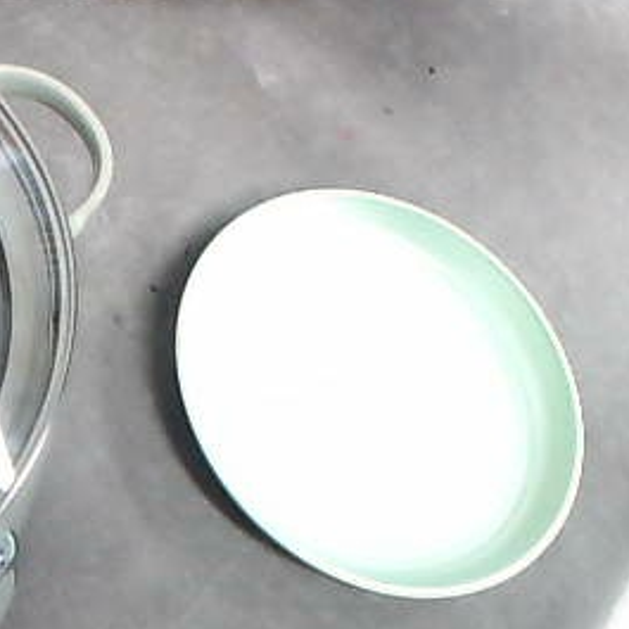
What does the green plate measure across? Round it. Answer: ~0.21 meters
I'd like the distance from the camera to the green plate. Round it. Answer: ~0.52 meters
